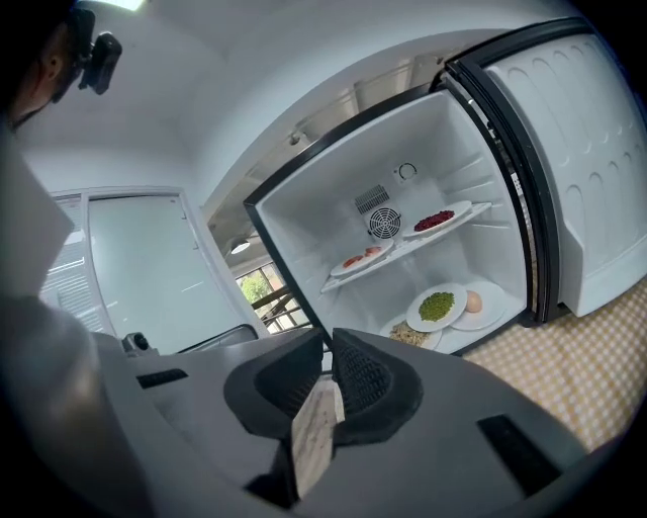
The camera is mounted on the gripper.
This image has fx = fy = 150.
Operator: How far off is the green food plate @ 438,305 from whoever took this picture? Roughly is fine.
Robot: ~29 cm
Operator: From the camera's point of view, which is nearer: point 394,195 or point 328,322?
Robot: point 328,322
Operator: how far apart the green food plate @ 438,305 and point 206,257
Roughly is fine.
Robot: ~162 cm
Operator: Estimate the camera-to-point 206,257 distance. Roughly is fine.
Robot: ~119 cm
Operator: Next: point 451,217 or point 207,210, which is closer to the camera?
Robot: point 451,217
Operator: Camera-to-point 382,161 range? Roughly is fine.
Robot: ~32 cm
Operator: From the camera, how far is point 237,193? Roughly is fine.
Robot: ~273 cm
